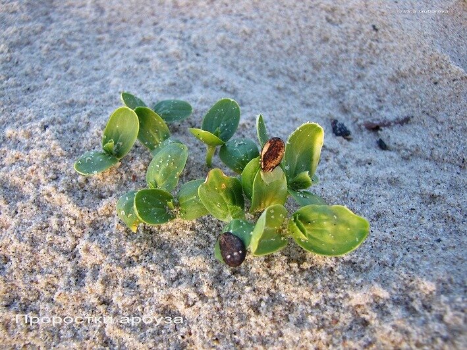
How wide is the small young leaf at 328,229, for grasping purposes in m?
Roughly 0.016 m.
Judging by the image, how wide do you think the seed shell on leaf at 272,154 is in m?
0.007 m, roughly.
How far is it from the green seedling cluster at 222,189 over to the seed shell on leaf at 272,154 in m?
Approximately 0.023 m.
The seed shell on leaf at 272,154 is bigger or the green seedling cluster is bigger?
The green seedling cluster is physically larger.
